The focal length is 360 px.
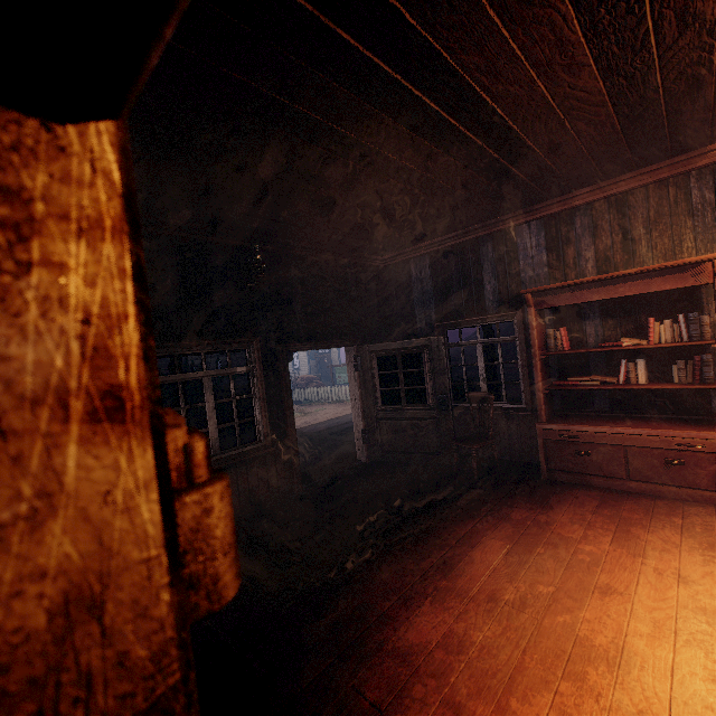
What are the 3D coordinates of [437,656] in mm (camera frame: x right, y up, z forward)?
(535, -1996, 2396)

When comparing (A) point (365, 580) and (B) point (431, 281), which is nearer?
(A) point (365, 580)

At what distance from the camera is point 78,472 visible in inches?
8.2

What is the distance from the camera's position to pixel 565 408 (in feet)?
17.6

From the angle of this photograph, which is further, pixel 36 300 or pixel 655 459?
pixel 655 459

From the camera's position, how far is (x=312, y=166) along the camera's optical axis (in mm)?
3531

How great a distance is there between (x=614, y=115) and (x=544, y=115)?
716 millimetres

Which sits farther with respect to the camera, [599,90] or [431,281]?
[431,281]

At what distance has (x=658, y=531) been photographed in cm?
351

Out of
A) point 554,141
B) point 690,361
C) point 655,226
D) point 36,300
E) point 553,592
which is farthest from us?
point 655,226

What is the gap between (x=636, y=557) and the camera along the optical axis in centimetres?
316

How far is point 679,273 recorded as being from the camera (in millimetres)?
4008

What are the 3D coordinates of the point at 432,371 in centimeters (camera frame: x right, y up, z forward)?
(126, -24, 605)

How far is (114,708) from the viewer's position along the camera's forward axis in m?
0.21

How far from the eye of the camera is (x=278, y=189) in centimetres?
394

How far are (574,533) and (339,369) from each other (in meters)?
20.6

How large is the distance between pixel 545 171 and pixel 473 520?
4.18m

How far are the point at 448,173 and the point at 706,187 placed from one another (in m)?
3.03

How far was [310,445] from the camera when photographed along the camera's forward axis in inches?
330

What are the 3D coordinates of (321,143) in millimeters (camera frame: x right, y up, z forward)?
(-323, 1901, 3176)

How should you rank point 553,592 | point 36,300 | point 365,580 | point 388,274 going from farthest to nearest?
point 388,274, point 365,580, point 553,592, point 36,300

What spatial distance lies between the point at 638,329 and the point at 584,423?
55.6 inches

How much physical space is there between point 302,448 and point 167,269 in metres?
5.06
